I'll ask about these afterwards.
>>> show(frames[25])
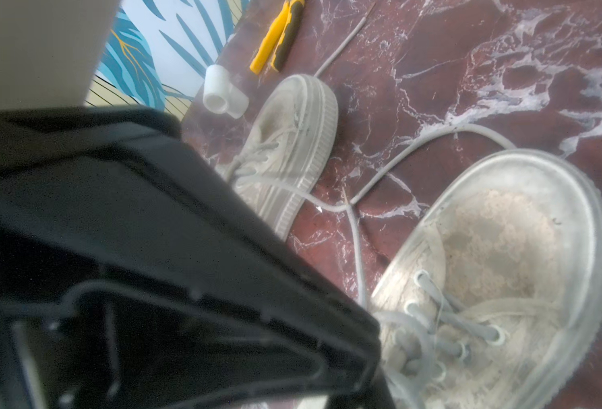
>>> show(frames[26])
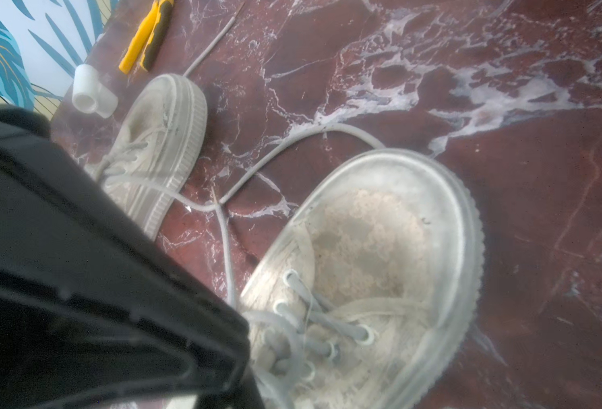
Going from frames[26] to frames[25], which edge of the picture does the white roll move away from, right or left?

Left.

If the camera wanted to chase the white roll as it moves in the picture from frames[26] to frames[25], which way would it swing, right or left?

Right.

